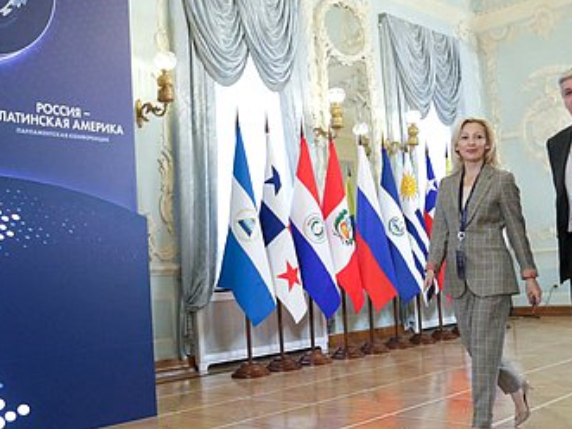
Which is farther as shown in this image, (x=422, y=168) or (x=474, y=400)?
(x=422, y=168)

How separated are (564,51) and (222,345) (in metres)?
5.59

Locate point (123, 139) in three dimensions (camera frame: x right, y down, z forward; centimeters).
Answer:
(-84, -39, 369)

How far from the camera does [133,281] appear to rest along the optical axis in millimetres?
3574

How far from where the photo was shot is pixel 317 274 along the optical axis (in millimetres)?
5447

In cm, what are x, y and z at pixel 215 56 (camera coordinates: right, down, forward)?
(-55, -123, 557)

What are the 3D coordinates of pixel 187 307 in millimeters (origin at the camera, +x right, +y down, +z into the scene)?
(-698, 650, 5090)

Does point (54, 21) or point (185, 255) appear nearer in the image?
point (54, 21)

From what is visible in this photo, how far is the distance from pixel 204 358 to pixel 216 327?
10.9 inches

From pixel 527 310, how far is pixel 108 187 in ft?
20.6

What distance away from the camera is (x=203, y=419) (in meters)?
3.57

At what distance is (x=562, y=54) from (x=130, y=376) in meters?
6.88

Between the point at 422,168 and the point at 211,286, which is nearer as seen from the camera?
the point at 211,286

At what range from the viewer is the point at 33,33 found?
11.0 feet

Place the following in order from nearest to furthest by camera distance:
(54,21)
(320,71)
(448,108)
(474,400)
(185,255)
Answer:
(474,400) → (54,21) → (185,255) → (320,71) → (448,108)

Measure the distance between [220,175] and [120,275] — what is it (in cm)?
225

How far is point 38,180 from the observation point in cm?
328

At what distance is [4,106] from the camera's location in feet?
10.5

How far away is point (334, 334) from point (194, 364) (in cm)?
168

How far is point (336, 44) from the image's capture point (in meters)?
6.98

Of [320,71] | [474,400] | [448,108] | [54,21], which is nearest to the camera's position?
[474,400]

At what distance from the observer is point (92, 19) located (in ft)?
11.9

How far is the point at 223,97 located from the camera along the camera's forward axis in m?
5.81
